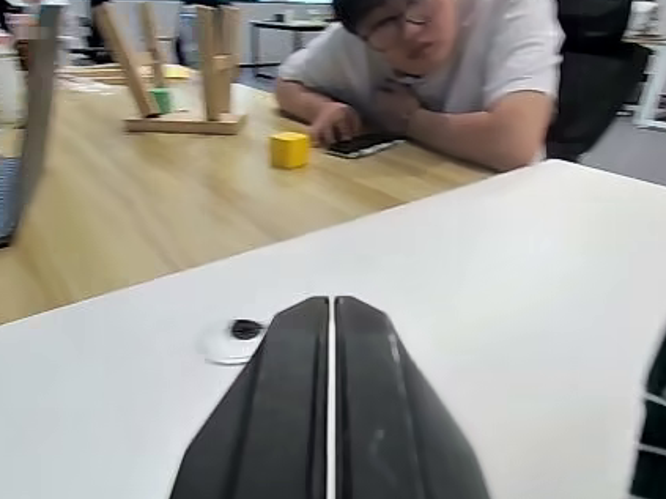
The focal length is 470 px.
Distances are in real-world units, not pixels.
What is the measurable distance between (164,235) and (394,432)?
0.487 meters

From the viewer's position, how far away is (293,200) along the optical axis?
0.621m

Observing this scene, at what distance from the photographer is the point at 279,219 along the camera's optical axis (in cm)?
56.1

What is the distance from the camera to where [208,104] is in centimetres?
90.5

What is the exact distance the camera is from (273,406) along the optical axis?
0.065m

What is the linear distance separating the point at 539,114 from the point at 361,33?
0.984 feet

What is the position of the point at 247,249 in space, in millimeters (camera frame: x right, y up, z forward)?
(-89, 0, 492)

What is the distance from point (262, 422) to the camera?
63 mm

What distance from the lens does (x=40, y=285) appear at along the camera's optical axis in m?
0.418

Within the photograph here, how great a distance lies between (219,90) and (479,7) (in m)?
0.475

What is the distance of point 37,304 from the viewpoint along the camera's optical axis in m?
0.392

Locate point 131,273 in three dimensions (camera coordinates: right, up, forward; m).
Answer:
(-0.189, -0.022, 0.440)

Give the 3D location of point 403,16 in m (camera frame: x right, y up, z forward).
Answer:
(0.103, 0.342, 0.711)

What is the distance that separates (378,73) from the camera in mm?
907

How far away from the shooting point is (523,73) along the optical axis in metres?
0.763

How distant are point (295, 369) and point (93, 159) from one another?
0.754 meters

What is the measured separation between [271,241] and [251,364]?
0.442m

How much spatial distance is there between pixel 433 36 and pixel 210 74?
0.404 metres
